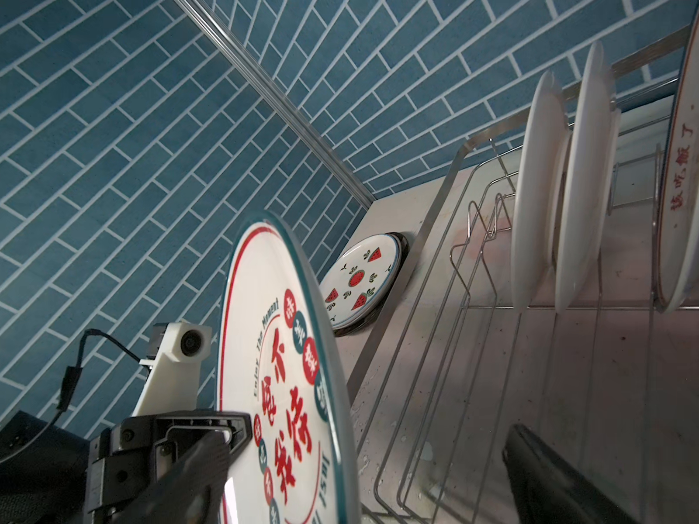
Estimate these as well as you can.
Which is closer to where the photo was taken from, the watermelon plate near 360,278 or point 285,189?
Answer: the watermelon plate near 360,278
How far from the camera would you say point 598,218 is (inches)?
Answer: around 6.9 in
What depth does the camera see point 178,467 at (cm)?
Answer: around 7.5 cm
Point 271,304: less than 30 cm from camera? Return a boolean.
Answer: true
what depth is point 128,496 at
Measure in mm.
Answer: around 177 mm
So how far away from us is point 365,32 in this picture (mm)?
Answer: around 530 mm
